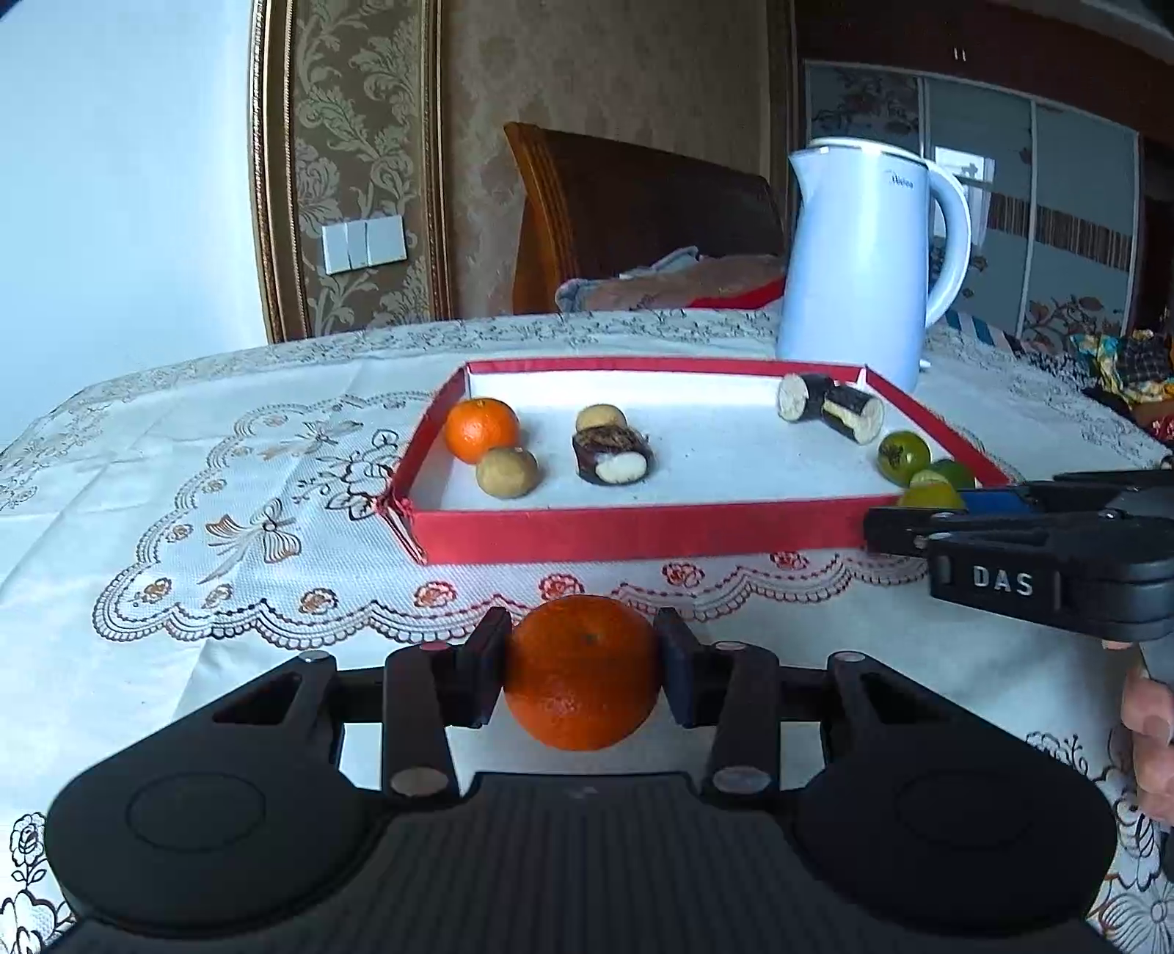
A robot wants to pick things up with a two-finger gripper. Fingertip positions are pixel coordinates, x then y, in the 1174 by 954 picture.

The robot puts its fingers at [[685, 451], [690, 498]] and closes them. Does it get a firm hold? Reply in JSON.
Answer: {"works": false, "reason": "misses"}

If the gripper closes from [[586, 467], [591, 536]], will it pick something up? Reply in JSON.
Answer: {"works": false, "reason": "finger_hits_object"}

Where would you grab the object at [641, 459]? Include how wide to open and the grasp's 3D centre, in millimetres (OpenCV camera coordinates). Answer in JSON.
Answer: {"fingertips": [[547, 459], [677, 469]], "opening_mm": 73, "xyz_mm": [17, -13, 307]}

